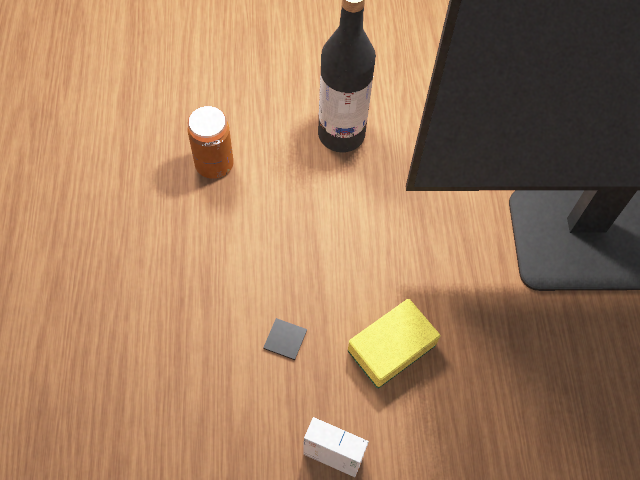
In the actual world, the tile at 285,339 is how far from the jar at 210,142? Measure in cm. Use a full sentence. The tile at 285,339 and the jar at 210,142 sit about 30.0 cm from each other.
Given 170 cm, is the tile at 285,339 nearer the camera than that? yes
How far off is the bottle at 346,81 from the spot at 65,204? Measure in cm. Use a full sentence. Measured point to point, the spot at 65,204 and the bottle at 346,81 are 46.2 cm apart.
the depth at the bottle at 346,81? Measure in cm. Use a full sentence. The distance between the lens and the bottle at 346,81 is 108.7 cm.
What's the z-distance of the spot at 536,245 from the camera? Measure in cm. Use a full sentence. The spot at 536,245 appears at a camera distance of 116.4 cm.
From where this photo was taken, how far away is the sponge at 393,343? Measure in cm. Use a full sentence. From the viewpoint of this photo, the sponge at 393,343 is 105.6 cm away.
